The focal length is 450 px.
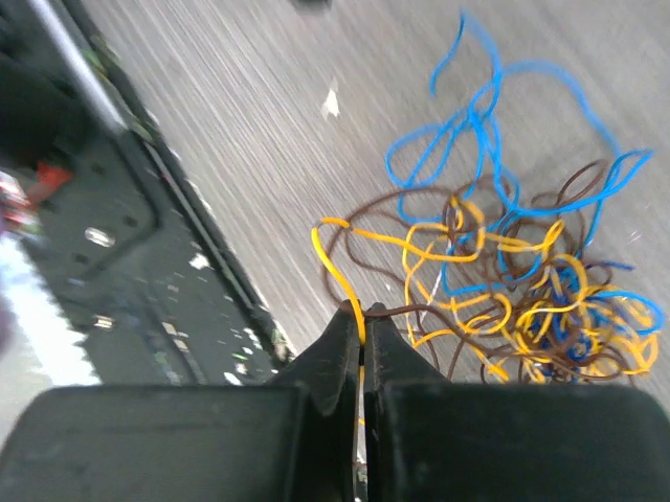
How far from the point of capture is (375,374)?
82mm

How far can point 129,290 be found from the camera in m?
0.292

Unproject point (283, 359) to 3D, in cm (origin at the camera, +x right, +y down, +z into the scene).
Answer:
(-3.0, 6.5, 27.4)

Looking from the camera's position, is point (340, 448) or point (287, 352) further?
point (287, 352)

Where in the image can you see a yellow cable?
(324, 256)

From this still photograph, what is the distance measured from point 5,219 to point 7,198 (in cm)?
1.4

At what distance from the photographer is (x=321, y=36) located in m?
0.275

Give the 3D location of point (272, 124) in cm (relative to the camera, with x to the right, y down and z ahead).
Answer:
(-3.7, -7.7, 27.9)

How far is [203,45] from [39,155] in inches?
4.71

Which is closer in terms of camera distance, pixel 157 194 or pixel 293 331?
pixel 293 331

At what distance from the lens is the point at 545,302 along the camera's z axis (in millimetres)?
234

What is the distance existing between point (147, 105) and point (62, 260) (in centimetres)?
11.3

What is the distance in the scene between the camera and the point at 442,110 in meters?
0.257

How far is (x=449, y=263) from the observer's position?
25.2cm

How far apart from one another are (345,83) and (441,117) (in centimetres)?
6.1

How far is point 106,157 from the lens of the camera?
29.5 centimetres

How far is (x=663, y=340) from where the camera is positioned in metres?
0.225
